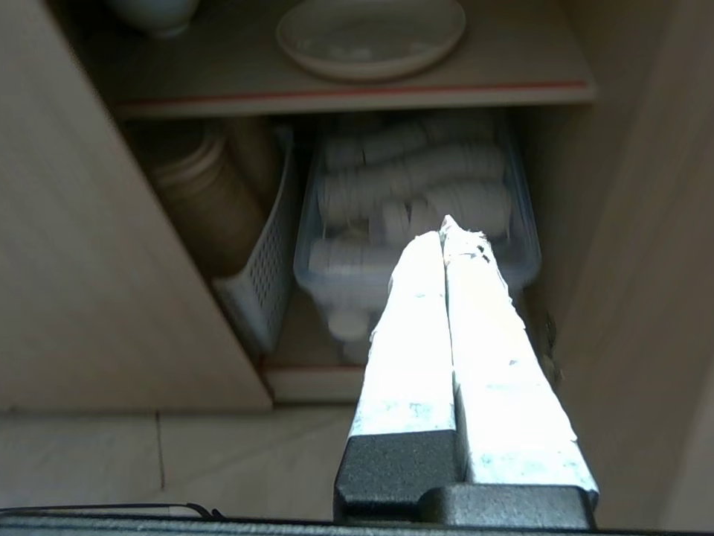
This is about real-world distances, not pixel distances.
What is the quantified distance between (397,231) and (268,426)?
0.390m

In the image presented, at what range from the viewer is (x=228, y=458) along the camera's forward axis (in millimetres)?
761

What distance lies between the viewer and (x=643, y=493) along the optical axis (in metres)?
0.385

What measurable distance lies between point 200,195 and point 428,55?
314mm

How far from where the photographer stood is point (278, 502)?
70.9 centimetres

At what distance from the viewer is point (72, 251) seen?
1.608 ft

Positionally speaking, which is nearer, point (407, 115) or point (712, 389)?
point (712, 389)

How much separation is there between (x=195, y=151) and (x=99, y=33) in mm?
202

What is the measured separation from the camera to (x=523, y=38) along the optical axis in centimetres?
50.5

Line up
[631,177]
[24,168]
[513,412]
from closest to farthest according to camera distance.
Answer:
[513,412], [631,177], [24,168]

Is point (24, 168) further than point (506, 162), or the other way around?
point (506, 162)

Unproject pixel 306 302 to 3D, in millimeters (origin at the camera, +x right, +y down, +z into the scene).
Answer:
(-83, 59, 823)

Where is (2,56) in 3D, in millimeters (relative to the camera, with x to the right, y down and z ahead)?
(-231, -139, 338)

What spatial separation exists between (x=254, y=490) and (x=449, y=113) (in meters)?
0.661

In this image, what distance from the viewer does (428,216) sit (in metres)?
0.640

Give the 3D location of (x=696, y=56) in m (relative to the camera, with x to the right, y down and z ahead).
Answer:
(0.206, -0.129, 0.270)

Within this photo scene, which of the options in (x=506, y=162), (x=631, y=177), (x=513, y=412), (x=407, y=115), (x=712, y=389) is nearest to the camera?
(x=513, y=412)

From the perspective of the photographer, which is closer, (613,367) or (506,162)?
(613,367)

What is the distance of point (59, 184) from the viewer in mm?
423

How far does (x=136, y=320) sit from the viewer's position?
579mm

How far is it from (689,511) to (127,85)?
634 mm

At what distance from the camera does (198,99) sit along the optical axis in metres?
0.490

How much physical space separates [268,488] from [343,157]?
0.506 metres
